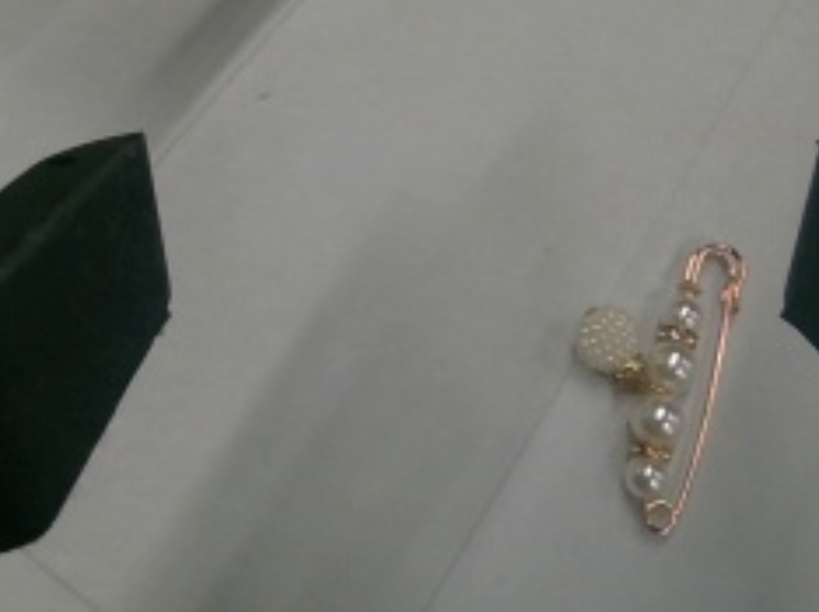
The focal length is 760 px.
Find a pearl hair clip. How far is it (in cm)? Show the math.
Position in the image: (656, 379)
Opposite edges: (581, 363), (714, 395)
Size in pixels = sqrt((714 - 581)^2 + (395 - 363)^2) = 137 px
Real size: about 2.6 cm
Distance from the camera = focal length * real size / size in pixels = 760 * 2.6 / 137 = 14.4 cm
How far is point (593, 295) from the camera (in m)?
0.149
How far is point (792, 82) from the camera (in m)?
0.167
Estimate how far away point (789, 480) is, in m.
0.140
